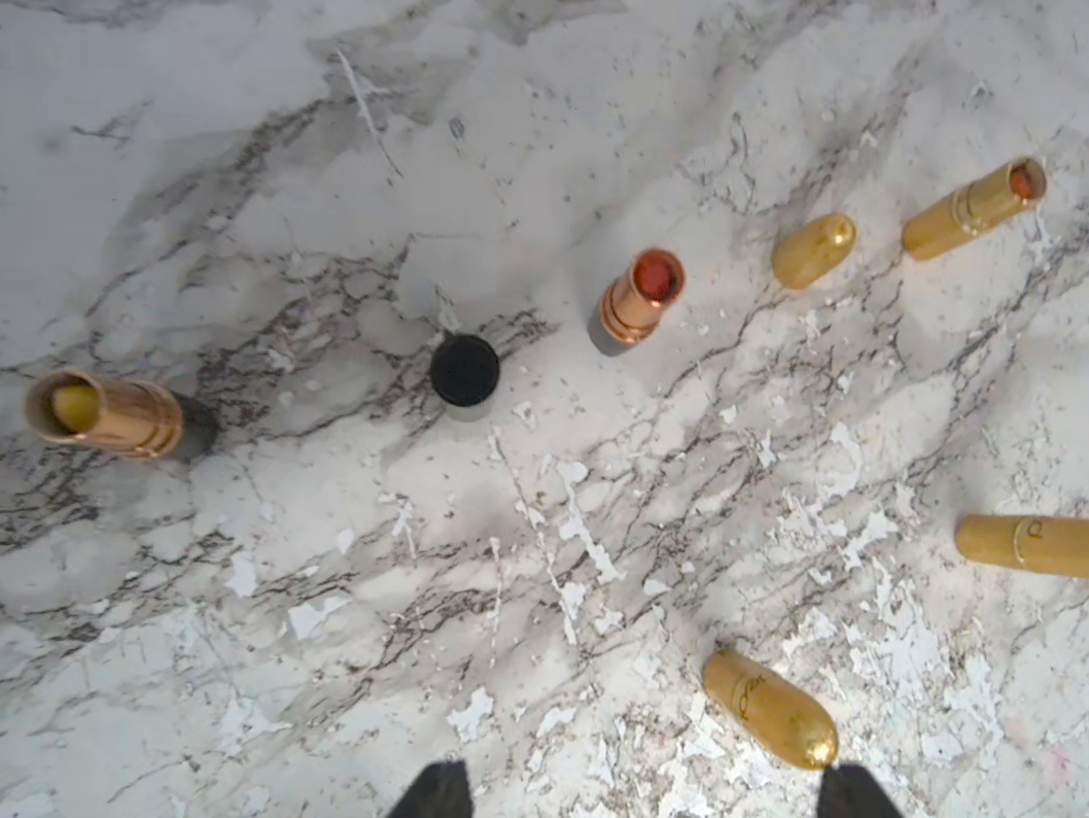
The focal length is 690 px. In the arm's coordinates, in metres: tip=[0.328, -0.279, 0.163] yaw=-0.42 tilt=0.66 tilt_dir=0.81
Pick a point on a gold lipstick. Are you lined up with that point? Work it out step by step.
Gold lipstick: pixel (981, 205)
Where the gripper would land, going straight down: (530, 625)
Offset right in the image ≈ 0.149 m
Offset up in the image ≈ 0.134 m
Image right, in the arm's axes = (cos(yaw), sin(yaw)) = (cos(-0.42), sin(-0.42)) = (0.913, -0.408)
Image up, in the arm's axes = (-sin(yaw), cos(yaw)) = (0.408, 0.913)
Move = offset right * image right + offset up * image up = 0.149 * (0.913, -0.408) + 0.134 * (0.408, 0.913) = (0.191, 0.062) m
Target = tip + move = (0.328, -0.279) + (0.191, 0.062) = (0.519, -0.217) m
Length of the move = sqrt(0.191^2 + 0.062^2) = 0.201 m
Lined up (within 0.02 m)? 0.201 >= 0.02, so no
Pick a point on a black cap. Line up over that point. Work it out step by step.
Black cap: pixel (473, 351)
Where the gripper would land, going straight down: (530, 625)
Offset right in the image ≈ -0.022 m
Offset up in the image ≈ 0.078 m
Image right, in the arm's axes = (cos(yaw), sin(yaw)) = (cos(-0.42), sin(-0.42)) = (0.913, -0.408)
Image up, in the arm's axes = (-sin(yaw), cos(yaw)) = (0.408, 0.913)
Move = offset right * image right + offset up * image up = -0.022 * (0.913, -0.408) + 0.078 * (0.408, 0.913) = (0.012, 0.080) m
Target = tip + move = (0.328, -0.279) + (0.012, 0.080) = (0.340, -0.199) m
Length of the move = sqrt(0.012^2 + 0.080^2) = 0.081 m
Lined up to begin with (within 0.02 m)? 0.081 >= 0.02, so no
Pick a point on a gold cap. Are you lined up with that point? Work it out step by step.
Gold cap: pixel (816, 248)
Where the gripper would land, going straight down: (530, 625)
Offset right in the image ≈ 0.095 m
Offset up in the image ≈ 0.121 m
Image right, in the arm's axes = (cos(yaw), sin(yaw)) = (cos(-0.42), sin(-0.42)) = (0.913, -0.408)
Image up, in the arm's axes = (-sin(yaw), cos(yaw)) = (0.408, 0.913)
Move = offset right * image right + offset up * image up = 0.095 * (0.913, -0.408) + 0.121 * (0.408, 0.913) = (0.136, 0.072) m
Target = tip + move = (0.328, -0.279) + (0.136, 0.072) = (0.464, -0.207) m
Length of the move = sqrt(0.136^2 + 0.072^2) = 0.154 m
Lined up (within 0.02 m)? 0.154 >= 0.02, so no
